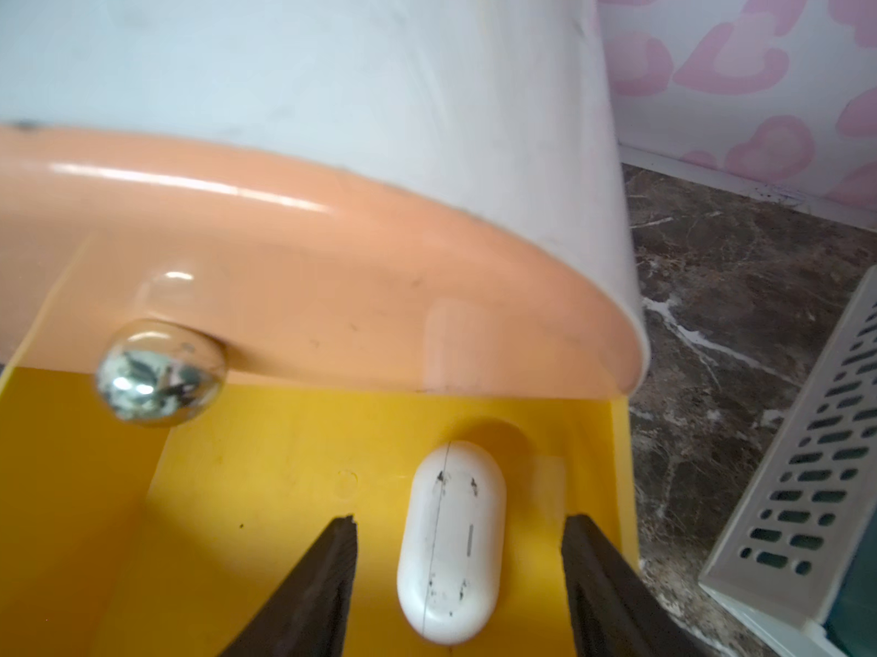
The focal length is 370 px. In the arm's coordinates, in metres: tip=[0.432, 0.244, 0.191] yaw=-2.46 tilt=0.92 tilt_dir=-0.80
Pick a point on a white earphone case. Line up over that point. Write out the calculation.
White earphone case: pixel (450, 540)
Going straight down, the gripper lands at: (470, 532)
Offset right in the image ≈ -0.008 m
Offset up in the image ≈ -0.003 m
Image right, in the arm's axes = (cos(yaw), sin(yaw)) = (cos(-2.46), sin(-2.46)) = (-0.777, -0.630)
Image up, in the arm's axes = (-sin(yaw), cos(yaw)) = (0.630, -0.777)
Move = offset right × image right + offset up × image up = -0.008 × (-0.777, -0.630) + (-0.003) × (0.630, -0.777) = (0.004, 0.007) m
Goal = tip + move = (0.432, 0.244) + (0.004, 0.007) = (0.436, 0.251) m
Distance to move = √(0.004² + 0.007²) = 0.008 m
Lined up before moving (within 0.02 m)? 0.008 < 0.02, so yes
